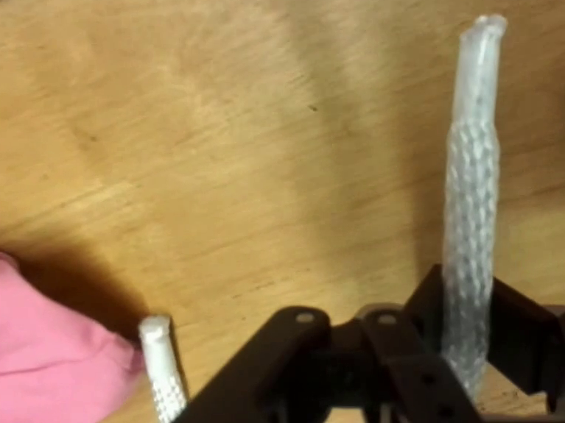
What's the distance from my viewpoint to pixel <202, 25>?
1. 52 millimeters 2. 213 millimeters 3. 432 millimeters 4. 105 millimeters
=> 2. 213 millimeters
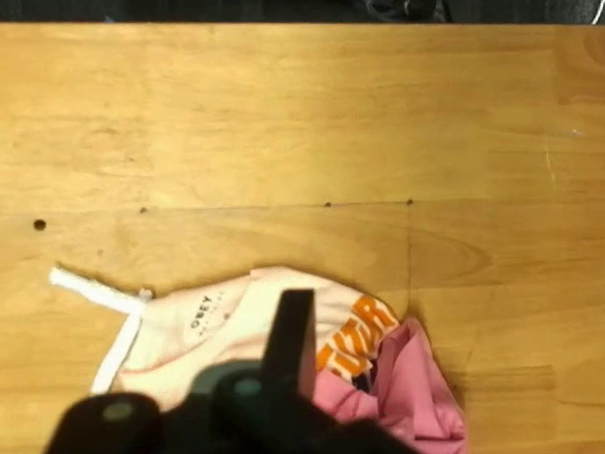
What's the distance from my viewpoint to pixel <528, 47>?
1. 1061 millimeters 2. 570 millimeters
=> 2. 570 millimeters
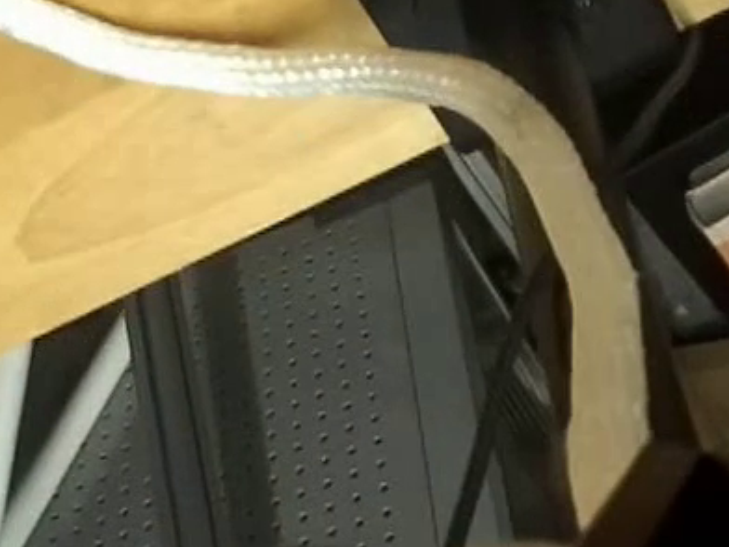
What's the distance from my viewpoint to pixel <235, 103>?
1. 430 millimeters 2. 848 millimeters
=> 1. 430 millimeters
